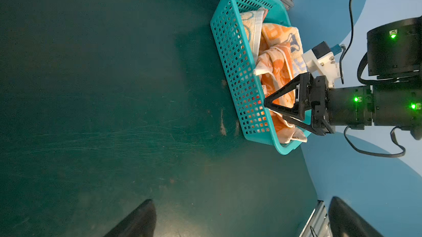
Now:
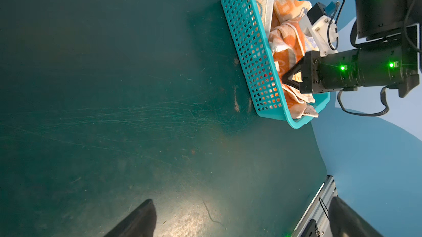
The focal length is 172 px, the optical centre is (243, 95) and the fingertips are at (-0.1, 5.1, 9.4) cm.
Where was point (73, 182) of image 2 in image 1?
[18, 225]
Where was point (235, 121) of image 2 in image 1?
[221, 145]
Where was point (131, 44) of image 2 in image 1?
[109, 64]
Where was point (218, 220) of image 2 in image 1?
out of view
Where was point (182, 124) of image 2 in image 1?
[162, 150]
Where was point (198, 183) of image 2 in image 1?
[176, 217]
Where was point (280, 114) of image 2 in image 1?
[268, 138]
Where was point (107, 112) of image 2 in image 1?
[72, 138]
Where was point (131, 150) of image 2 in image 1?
[98, 181]
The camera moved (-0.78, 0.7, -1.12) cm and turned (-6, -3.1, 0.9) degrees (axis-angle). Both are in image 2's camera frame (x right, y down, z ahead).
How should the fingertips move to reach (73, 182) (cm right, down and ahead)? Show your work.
Same point in image 1: (18, 225)
Lens distortion: small, but non-square pixels can throw off triangulation
Estimated depth ≈ 18.8 cm
Right of the camera ≈ -18.7 cm
Down from the camera ≈ 8.9 cm
Offset = (right, down, depth) - fingertips = (-18.7, 8.9, 18.8) - (-0.1, 5.1, 9.4) = (-18.6, 3.8, 9.4) cm
Between the fingers? no
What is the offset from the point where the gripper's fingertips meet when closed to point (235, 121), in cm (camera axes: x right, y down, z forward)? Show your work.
Same point in image 1: (221, 145)
Lens distortion: small
With the camera's turn undone = (221, 145) rotated by (6, 3.1, -0.9) degrees = (231, 126)
Disparity in y = 126 - 121 = 5 px, too small to triangulate
Estimated depth ≈ 36.1 cm
Right of the camera ≈ -1.5 cm
Down from the camera ≈ 5.1 cm
Offset = (right, down, depth) - fingertips = (-1.5, 5.1, 36.1) - (-0.1, 5.1, 9.4) = (-1.4, 0.0, 26.7) cm
Between the fingers? no
